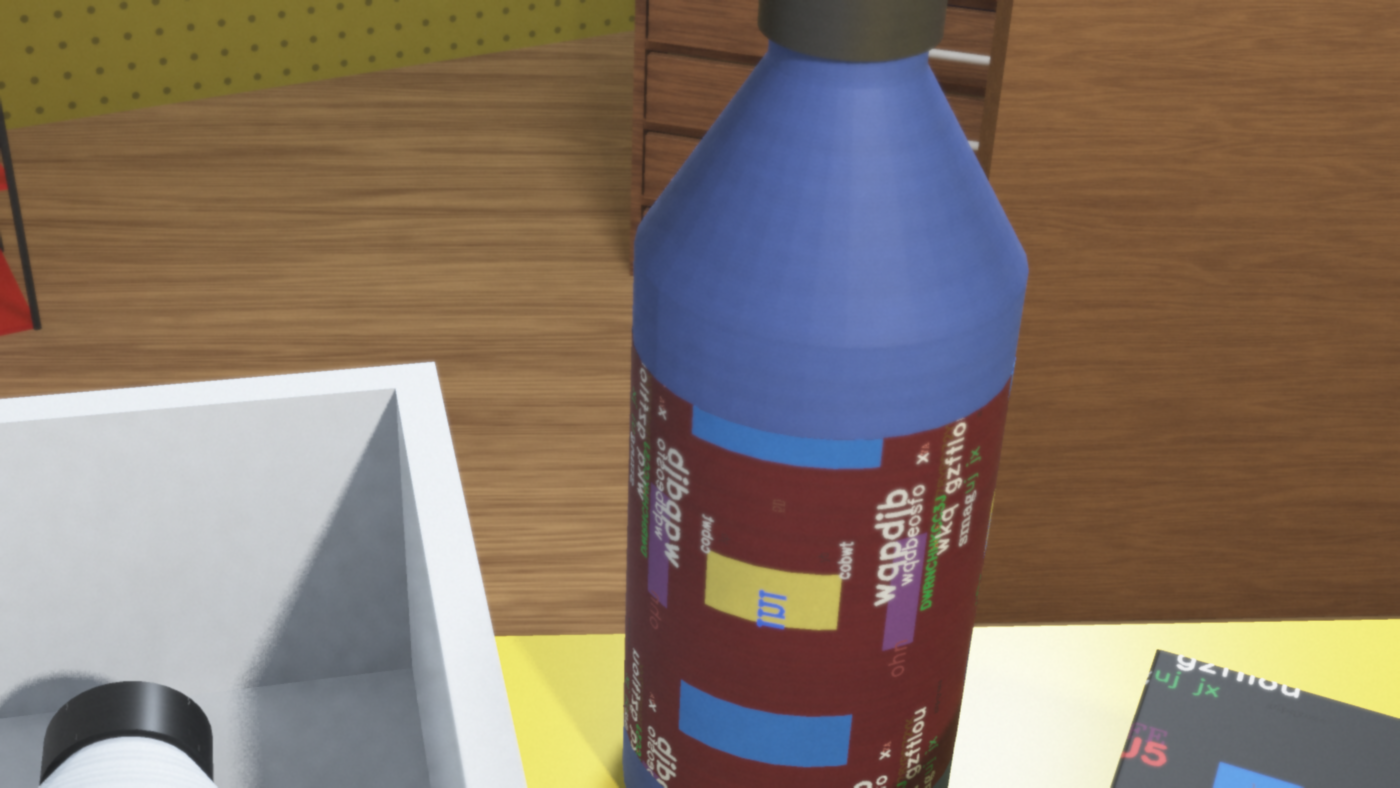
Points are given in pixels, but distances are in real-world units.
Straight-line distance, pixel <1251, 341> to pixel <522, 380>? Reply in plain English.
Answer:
Pixel <1251, 341> and pixel <522, 380> are 0.88 meters apart.
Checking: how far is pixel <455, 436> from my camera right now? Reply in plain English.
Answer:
Looking through the camera, pixel <455, 436> is about 2.01 meters away.
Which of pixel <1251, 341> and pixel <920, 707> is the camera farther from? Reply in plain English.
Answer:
Of pixel <1251, 341> and pixel <920, 707>, the more distant from the viewpoint is pixel <1251, 341>.
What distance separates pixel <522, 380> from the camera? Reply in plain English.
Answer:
The depth at pixel <522, 380> is 2.12 meters.
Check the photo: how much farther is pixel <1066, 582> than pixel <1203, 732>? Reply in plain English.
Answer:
With pixel <1203, 732> set to zero depth, pixel <1066, 582> sits at 1.46 meters.
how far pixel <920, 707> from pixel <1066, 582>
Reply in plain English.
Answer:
The estimated distance from pixel <1066, 582> to pixel <920, 707> is 1.46 meters.
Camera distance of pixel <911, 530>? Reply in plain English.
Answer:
The distance between the lens and pixel <911, 530> is 0.30 meters.
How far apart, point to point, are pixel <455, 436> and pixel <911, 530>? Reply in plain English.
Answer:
The vector from pixel <455, 436> to pixel <911, 530> has a length of 1.74 meters.
